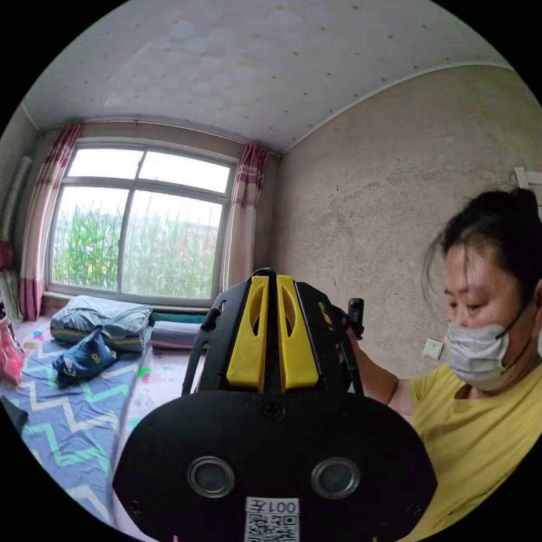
**Estimate, in the real 3D scene, the distance from pixel x=230, y=350 to pixel x=221, y=246.**
2.07 meters

**Depth to pixel x=213, y=281, please.**
2.01 meters

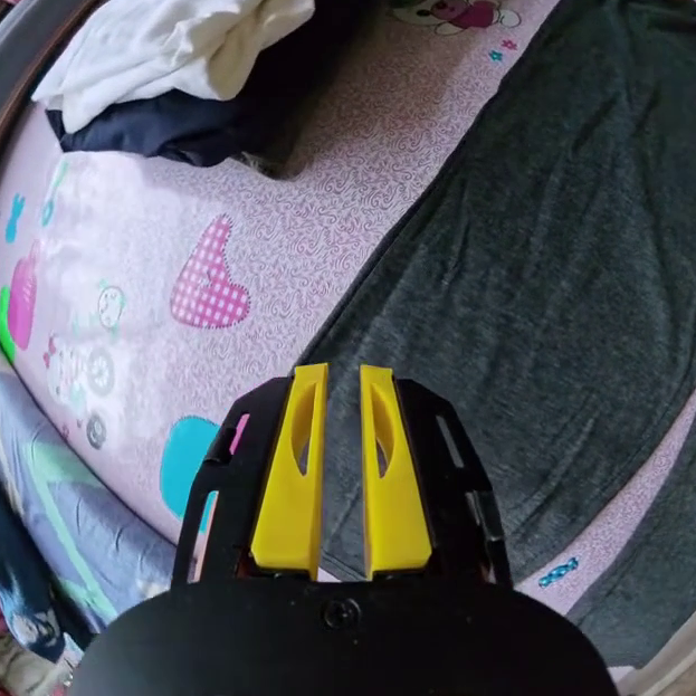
**Estimate, in the real 3D scene, the distance from pixel x=514, y=318 to pixel x=388, y=188.**
0.13 meters

**Depth to pixel x=388, y=188, please.**
0.21 meters

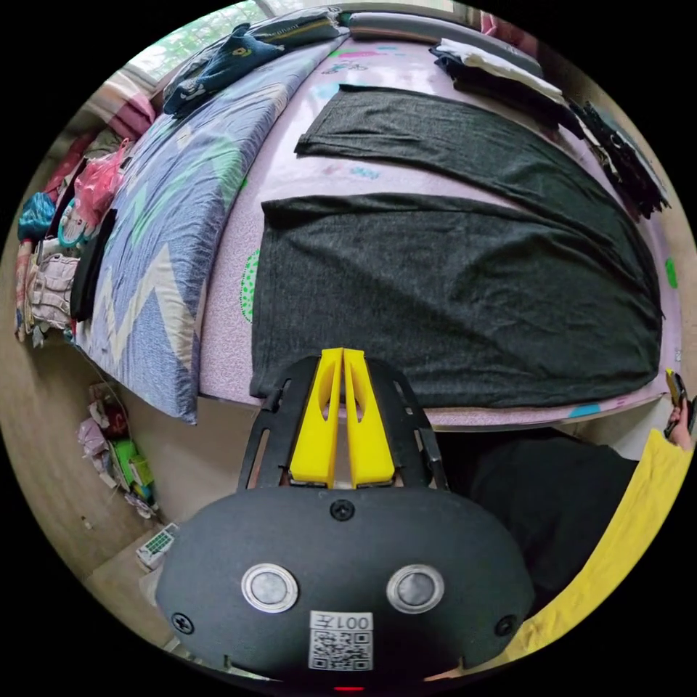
**Estimate, in the real 3D scene, the distance from pixel x=444, y=248 to pixel x=378, y=284.**
0.09 meters

**Depth to pixel x=388, y=303, please.**
0.21 meters

